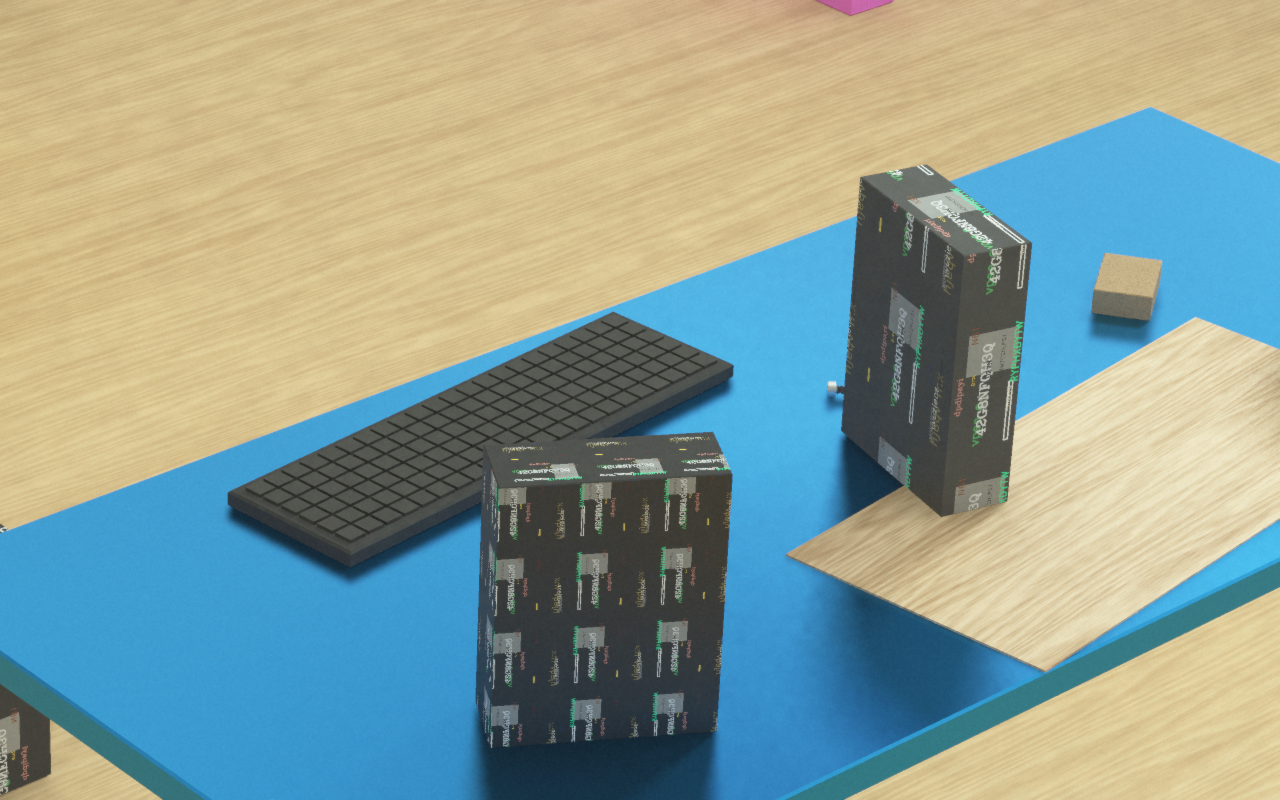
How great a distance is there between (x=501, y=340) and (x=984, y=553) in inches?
84.93

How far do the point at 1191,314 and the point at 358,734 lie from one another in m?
0.956

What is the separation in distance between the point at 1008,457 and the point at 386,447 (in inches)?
18.66

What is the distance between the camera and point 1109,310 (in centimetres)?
356.8

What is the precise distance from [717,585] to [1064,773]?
5.405ft

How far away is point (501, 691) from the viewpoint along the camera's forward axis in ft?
9.587

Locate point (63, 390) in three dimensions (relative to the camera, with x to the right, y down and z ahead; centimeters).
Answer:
(-69.1, -1.1, 514.6)

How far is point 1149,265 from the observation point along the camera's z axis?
11.835 feet

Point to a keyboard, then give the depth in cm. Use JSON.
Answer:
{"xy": [451, 427], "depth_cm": 331.2}

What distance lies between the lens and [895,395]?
3.278 meters

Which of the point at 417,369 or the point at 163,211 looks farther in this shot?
the point at 163,211

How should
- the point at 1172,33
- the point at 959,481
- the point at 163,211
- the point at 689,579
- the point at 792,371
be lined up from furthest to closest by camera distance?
the point at 1172,33 → the point at 163,211 → the point at 792,371 → the point at 959,481 → the point at 689,579

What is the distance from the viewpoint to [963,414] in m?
3.217

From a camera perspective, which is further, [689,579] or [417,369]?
[417,369]

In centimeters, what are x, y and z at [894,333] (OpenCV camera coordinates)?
(19.3, -5.1, 326.1)

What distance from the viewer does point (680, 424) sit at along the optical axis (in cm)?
336.9

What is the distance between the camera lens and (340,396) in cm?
516.4

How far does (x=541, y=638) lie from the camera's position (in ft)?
9.543
